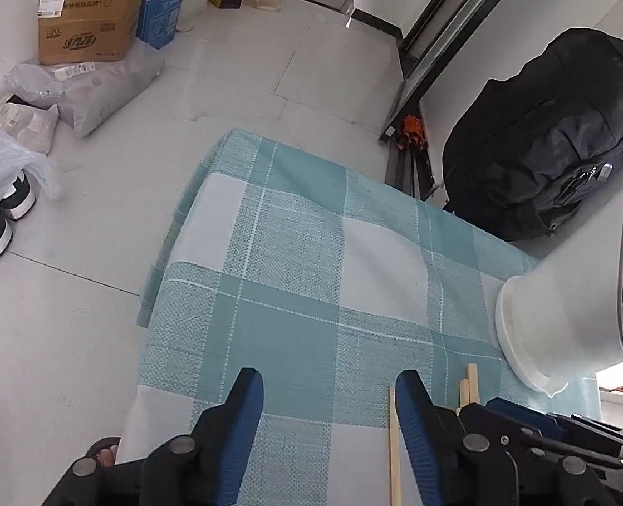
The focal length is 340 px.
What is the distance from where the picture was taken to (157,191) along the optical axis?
696mm

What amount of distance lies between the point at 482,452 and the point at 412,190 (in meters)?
0.977

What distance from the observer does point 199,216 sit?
0.665 ft

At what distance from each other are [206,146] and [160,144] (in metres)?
0.119

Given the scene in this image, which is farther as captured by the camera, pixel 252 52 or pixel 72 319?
pixel 252 52

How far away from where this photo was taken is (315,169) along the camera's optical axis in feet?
0.864

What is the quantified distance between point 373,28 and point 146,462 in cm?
246.3

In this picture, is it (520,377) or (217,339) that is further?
(520,377)

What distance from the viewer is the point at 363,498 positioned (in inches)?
5.76

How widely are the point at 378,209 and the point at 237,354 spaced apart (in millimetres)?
160

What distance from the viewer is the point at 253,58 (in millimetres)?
1135

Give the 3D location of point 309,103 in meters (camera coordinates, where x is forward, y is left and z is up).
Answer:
(1.080, 0.012, 0.506)

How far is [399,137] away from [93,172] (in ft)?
2.954

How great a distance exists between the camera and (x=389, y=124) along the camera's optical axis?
1039 millimetres

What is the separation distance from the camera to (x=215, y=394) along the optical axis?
151mm

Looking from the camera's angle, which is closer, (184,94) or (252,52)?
(184,94)

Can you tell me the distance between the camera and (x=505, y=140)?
46.4cm

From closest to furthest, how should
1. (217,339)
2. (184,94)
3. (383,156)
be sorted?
(217,339) → (184,94) → (383,156)

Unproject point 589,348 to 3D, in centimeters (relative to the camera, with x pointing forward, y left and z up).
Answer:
(17.1, -19.1, -5.9)

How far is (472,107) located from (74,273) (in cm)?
83.7

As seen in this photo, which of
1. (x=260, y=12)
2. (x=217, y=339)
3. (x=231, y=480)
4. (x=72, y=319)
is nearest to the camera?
(x=231, y=480)

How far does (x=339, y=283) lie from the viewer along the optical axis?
0.215m

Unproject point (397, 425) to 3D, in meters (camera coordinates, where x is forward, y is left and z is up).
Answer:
(0.176, -0.050, -0.099)
